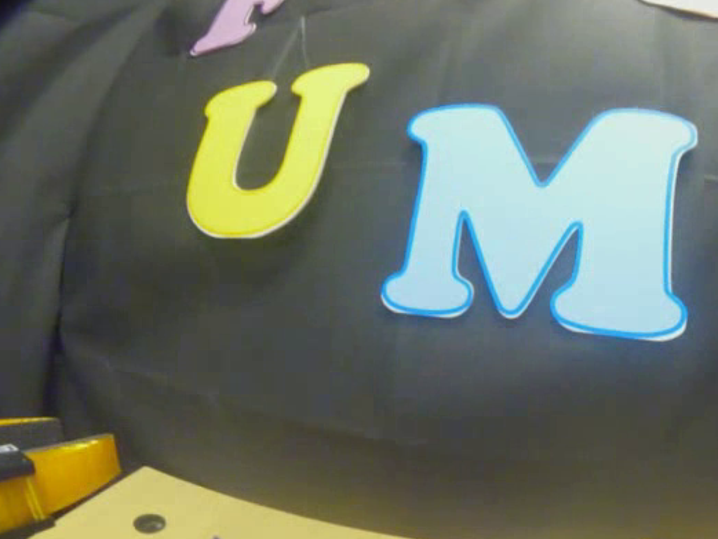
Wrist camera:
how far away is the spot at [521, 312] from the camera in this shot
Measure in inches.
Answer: Approximately 17.8 inches
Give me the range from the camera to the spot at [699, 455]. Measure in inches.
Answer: Approximately 14.2 inches
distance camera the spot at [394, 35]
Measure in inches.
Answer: Approximately 23.5 inches
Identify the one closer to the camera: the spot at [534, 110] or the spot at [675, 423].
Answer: The spot at [675, 423]
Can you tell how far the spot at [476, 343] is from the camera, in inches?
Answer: Approximately 18.6 inches
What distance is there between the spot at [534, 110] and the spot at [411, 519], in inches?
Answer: Approximately 24.2 inches
